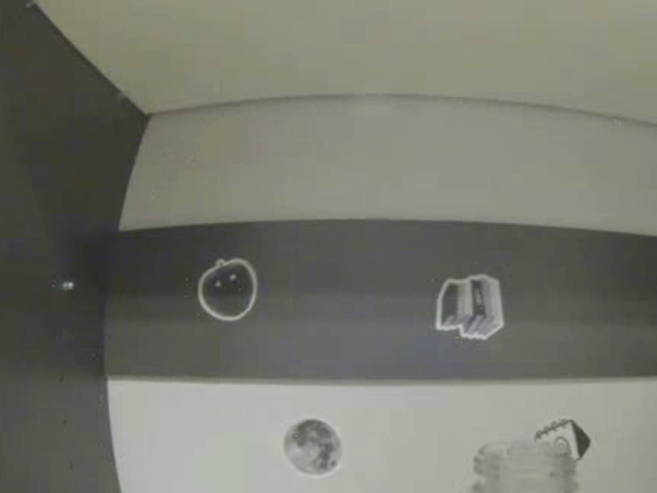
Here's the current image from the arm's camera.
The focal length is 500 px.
| camera depth of the spot at (607,387) | 0.277 meters |
| the spot at (217,254)–the spot at (457,252) distance | 0.165 meters |
| distance from the spot at (258,407) to the spot at (110,213) | 0.199 meters |
| depth at the spot at (217,254) | 0.338 meters |
| the spot at (110,213) depth from viewpoint | 0.349 meters |
| distance from the spot at (191,326) to the spot at (607,387) | 0.296 meters |
| distance camera to the spot at (243,381) | 0.314 meters |
